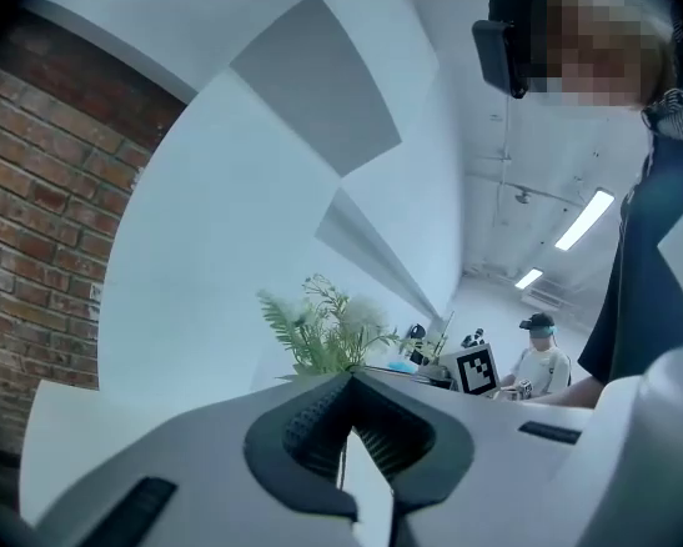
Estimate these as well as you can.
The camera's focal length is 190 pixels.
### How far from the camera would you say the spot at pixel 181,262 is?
28.8 cm.

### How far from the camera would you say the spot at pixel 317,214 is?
47.2 cm.

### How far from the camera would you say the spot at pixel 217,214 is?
31.2 cm.

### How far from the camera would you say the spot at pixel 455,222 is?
189.2 cm.

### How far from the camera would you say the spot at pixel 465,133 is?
132.6 cm.

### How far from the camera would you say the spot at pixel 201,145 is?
24.9 cm.

